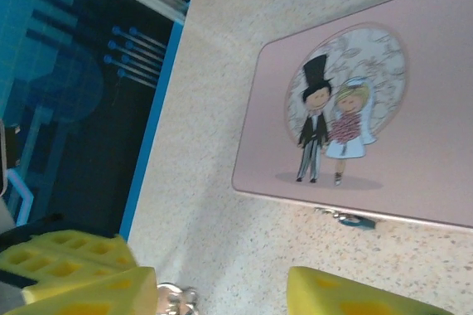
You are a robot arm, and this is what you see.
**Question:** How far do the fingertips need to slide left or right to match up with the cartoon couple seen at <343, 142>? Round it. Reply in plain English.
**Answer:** Should be 10 cm right.

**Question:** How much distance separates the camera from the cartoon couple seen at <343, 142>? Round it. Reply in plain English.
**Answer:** About 27 cm from the camera.

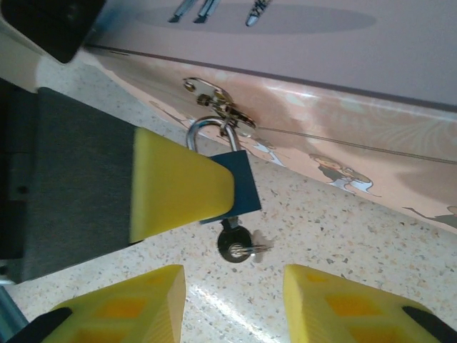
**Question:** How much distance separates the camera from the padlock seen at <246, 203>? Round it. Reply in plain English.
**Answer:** About 11 cm from the camera.

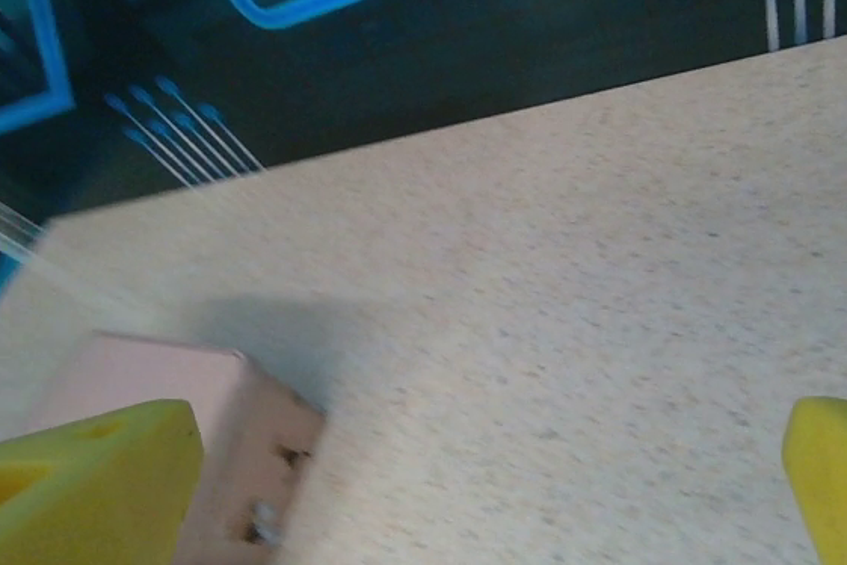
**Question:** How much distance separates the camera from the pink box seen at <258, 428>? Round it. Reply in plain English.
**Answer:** About 34 cm from the camera.

